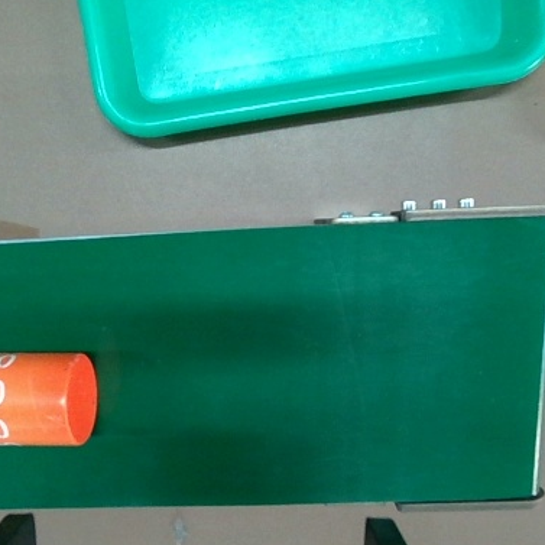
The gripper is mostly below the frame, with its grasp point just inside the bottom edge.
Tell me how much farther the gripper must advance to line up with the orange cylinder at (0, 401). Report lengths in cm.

10.6 centimeters.

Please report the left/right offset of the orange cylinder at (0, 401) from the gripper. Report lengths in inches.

4.1 inches left.

